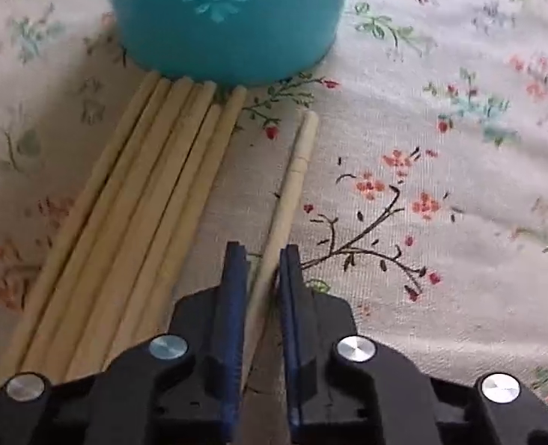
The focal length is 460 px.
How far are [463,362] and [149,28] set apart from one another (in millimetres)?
150

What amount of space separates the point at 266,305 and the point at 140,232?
0.04 m

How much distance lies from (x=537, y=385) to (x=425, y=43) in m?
0.15

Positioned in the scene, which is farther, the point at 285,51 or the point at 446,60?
the point at 446,60

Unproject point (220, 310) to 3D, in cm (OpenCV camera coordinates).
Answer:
(-1.1, 1.9, 9.6)

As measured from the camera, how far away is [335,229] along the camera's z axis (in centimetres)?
14.2

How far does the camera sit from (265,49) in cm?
15.5

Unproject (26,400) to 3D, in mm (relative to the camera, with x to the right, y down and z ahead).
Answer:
(-42, 32, 67)

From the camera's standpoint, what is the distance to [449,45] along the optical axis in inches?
7.56

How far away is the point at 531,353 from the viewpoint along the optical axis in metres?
0.12

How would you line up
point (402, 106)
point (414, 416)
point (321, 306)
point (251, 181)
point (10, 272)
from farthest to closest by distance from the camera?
point (402, 106) → point (251, 181) → point (10, 272) → point (321, 306) → point (414, 416)

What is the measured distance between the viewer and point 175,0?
13.3cm

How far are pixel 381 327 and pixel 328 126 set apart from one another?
0.249 ft

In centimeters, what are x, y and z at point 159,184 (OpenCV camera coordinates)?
(-3.6, -1.2, 14.2)

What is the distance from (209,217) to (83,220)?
0.131ft

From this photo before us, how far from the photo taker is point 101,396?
0.07 m

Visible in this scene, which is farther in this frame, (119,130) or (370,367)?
(119,130)

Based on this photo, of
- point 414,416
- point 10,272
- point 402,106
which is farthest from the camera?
point 402,106

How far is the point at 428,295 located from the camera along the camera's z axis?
0.13 metres

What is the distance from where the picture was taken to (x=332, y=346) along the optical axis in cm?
8.6

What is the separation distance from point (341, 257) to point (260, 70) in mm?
77

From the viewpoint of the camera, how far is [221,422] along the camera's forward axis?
73mm
